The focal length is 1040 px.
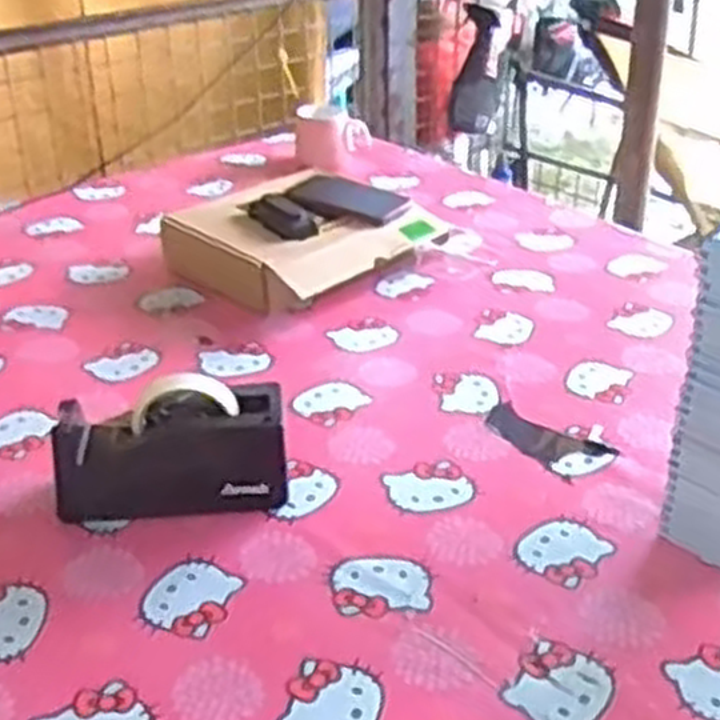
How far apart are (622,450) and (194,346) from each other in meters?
0.510

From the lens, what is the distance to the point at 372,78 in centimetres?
203.8

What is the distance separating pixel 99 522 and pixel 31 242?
0.691 m

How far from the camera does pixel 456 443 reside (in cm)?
103.3

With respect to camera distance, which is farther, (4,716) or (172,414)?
(172,414)

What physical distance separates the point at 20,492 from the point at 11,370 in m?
0.243

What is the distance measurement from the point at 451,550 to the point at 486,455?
5.90 inches

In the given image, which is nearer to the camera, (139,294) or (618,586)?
(618,586)

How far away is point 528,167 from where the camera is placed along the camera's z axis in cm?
244.9

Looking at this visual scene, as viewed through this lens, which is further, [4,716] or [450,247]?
[450,247]

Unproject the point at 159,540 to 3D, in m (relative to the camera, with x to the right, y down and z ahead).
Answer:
(-0.172, 0.157, 0.907)

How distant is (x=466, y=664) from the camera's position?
2.544ft

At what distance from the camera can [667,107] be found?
1.931 m

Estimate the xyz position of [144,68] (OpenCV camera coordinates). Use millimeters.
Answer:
(-357, -484, 1776)

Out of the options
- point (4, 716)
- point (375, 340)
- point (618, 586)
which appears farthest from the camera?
point (375, 340)

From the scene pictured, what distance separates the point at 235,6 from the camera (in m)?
1.829

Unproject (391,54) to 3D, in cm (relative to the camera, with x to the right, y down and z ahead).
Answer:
(6.2, -58.1, 200.3)

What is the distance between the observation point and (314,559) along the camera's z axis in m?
0.884

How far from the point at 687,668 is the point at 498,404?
0.398 m

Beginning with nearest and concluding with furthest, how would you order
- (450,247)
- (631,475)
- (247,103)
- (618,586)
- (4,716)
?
(4,716)
(618,586)
(631,475)
(450,247)
(247,103)

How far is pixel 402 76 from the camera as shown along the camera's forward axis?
2.054 metres

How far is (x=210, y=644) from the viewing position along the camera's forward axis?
80.0 cm

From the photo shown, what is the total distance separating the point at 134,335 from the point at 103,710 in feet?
1.901
